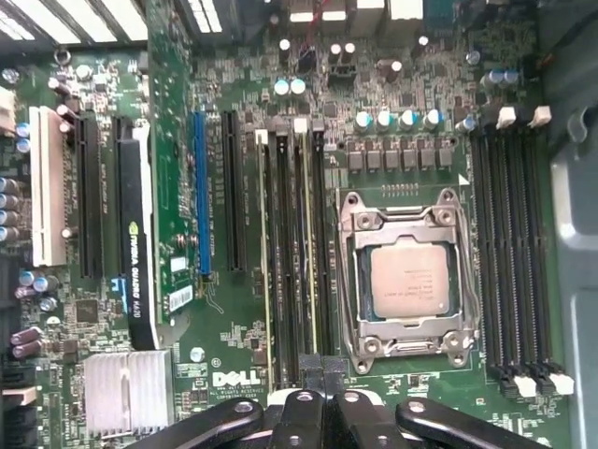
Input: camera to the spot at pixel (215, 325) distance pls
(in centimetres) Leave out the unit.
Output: 21.0
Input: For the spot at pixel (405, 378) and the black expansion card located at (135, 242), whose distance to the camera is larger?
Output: spot at pixel (405, 378)
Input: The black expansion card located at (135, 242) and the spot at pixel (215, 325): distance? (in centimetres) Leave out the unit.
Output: 8.6
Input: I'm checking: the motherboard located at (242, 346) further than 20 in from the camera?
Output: no
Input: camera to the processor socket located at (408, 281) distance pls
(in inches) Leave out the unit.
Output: 8.1
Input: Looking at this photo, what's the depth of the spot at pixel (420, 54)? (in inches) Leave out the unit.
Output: 8.6
